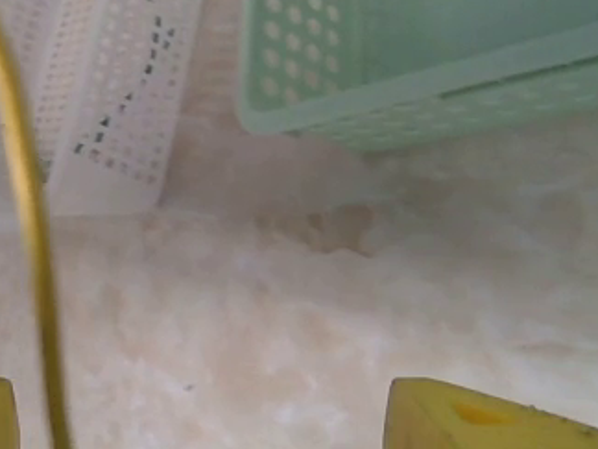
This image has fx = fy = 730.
Does the gripper undershoot the pale green basket located at (x=438, y=24) with its fingertips when it advances 20 cm in its pointing direction?
(1) No
(2) Yes
2
Could the fingertips reach the white basket located at (x=96, y=19) only by traveling more than 75 cm in a straight line?
(1) No
(2) Yes
1
Horizontally in the frame, is the hand to the right or left of the pale green basket located at (x=438, y=24)?
(1) right
(2) left
2
